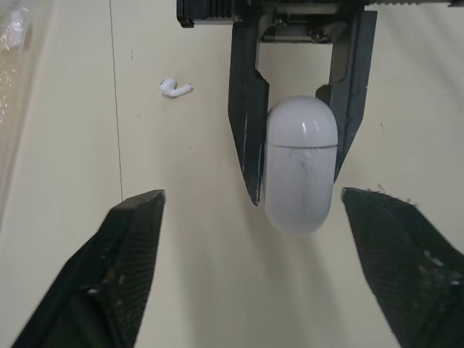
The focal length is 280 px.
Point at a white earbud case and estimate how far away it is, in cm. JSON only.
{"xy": [301, 170], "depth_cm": 8.9}
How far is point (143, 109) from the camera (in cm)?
26.7
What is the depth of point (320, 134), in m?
0.090
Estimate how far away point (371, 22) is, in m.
0.100
